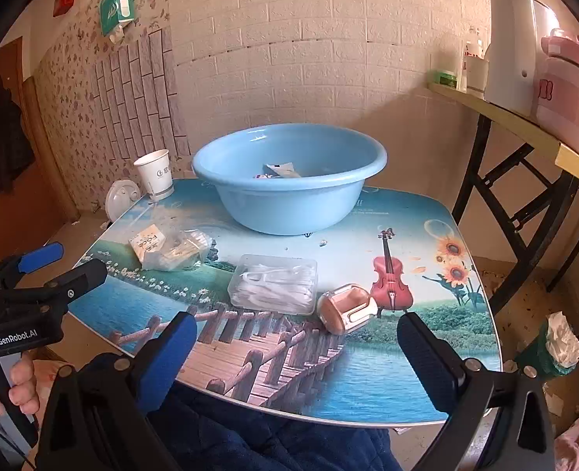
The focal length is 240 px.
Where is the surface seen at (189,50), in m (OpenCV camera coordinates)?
(-0.379, -0.689, 0.632)

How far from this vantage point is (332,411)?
141 mm

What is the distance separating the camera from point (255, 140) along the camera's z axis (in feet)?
1.31

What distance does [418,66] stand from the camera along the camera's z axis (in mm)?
509

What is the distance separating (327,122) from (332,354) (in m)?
0.73

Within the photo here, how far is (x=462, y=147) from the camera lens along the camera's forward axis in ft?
2.02

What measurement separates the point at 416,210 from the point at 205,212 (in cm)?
33.8

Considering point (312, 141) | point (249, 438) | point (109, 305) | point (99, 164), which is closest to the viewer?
point (249, 438)

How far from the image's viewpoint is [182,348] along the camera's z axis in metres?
0.09

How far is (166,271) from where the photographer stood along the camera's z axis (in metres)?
0.27

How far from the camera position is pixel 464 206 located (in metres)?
0.64

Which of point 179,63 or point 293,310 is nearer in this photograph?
point 293,310

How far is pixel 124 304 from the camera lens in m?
0.23

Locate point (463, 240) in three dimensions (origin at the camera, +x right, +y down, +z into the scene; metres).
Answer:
(0.253, 0.005, 0.282)

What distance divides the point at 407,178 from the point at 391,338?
28.67 inches

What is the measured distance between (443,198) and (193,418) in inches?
37.36

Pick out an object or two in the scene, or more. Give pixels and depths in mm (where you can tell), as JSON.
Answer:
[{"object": "basin", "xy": [288, 178]}, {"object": "pink case", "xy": [347, 308], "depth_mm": 189}]

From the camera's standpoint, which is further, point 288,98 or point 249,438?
point 288,98
